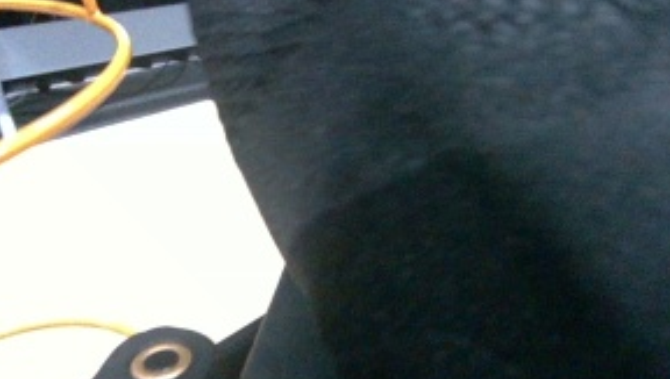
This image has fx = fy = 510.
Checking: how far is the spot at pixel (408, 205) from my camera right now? 0.058 m
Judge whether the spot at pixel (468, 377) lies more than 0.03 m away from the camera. yes
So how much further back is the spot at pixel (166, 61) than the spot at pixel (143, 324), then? 1.784 m
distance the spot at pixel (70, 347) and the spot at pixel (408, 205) 0.282 m
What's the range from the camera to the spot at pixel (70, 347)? 0.280 m
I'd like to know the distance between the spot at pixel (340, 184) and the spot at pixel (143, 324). 0.268 m
